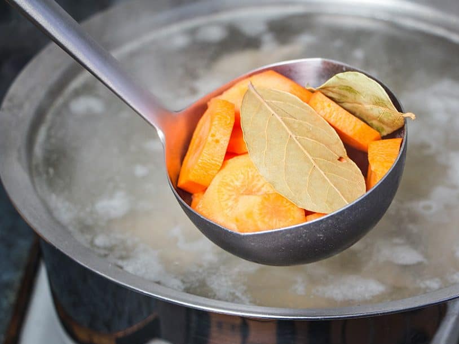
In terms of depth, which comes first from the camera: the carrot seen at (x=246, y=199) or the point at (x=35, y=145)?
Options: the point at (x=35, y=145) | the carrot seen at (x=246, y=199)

the carrot seen at (x=246, y=199)

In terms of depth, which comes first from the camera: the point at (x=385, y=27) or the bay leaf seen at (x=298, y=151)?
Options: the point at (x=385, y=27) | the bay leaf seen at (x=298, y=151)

the bay leaf seen at (x=298, y=151)

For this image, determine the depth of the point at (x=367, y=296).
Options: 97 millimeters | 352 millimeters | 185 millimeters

352 millimeters

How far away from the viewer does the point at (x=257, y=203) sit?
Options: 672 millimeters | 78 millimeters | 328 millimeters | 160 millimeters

328 millimeters

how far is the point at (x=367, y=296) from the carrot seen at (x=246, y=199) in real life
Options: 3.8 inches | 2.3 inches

2.3 inches

